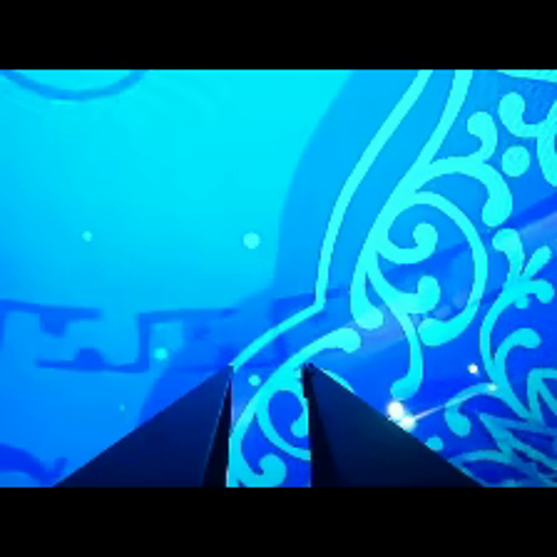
Depth of the point at [78, 254] from the viewer?
Around 27.8 centimetres.
i need the depth for the point at [466, 247]
Around 27.9 centimetres.
Is the point at [269, 317] more than 10 centimetres from where the picture was taken? (yes/no)
Yes.
Tell me the distance from the viewpoint to the point at [282, 287].
Around 28.3 centimetres.
Camera-to-point at [46, 147] range?
Around 26.3 centimetres.
I want to know how far the point at [115, 361] is from the camera.
Around 29.4 centimetres.
Camera distance of the point at [515, 324]?
Around 29.2 centimetres.
